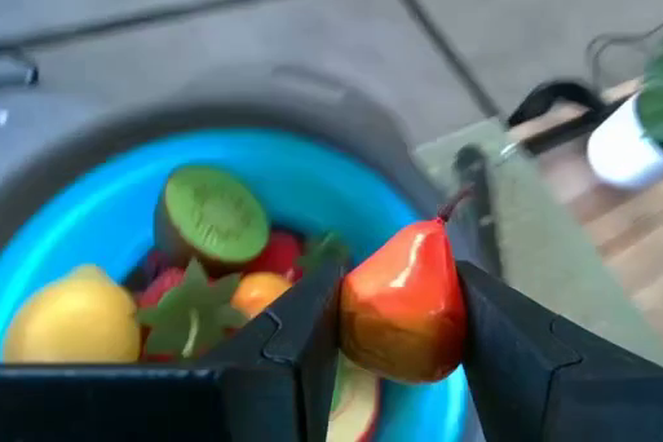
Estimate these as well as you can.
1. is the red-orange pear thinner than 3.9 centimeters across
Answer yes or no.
yes
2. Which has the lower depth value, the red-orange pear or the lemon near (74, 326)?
the red-orange pear
